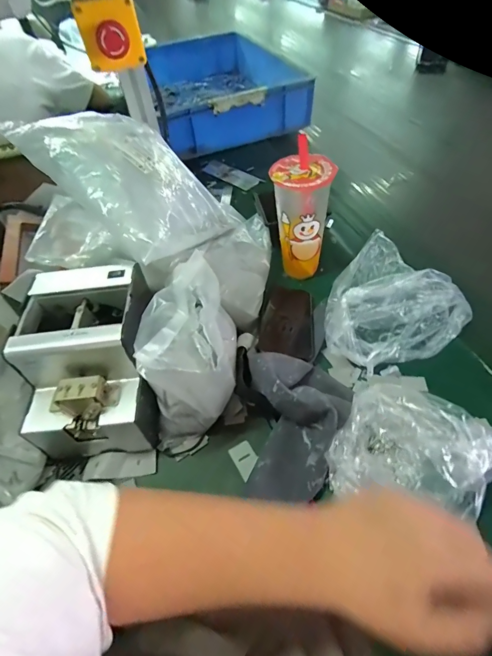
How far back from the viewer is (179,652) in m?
0.374

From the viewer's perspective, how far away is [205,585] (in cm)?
28.9

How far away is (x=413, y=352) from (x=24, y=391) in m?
0.502

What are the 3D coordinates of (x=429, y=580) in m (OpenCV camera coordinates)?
(0.119, 0.165, 0.242)

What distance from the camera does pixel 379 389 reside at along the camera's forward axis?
1.467 ft

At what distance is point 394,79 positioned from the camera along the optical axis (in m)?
2.247

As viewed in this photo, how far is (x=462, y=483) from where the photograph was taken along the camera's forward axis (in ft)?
1.143

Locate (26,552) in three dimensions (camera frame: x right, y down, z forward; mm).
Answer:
(-136, 139, 230)

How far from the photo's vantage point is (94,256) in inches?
19.57

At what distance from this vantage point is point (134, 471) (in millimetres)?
428

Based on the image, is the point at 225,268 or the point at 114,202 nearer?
the point at 114,202

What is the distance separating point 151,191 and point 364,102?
242.2cm

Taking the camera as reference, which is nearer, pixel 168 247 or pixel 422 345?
pixel 168 247

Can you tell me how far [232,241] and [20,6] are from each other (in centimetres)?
33.6

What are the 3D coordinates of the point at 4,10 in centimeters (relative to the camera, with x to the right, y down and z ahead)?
(-23.4, -30.8, 35.8)

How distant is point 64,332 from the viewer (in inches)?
14.99

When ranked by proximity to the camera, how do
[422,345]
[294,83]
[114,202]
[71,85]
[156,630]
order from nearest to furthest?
[156,630], [114,202], [422,345], [294,83], [71,85]

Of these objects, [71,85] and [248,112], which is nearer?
[248,112]

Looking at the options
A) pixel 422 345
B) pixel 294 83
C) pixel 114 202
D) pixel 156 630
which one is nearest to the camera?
pixel 156 630

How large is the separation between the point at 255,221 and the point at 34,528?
0.543m

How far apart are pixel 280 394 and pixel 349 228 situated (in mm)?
445

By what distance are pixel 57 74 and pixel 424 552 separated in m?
1.448

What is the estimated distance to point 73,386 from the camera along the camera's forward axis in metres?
0.389
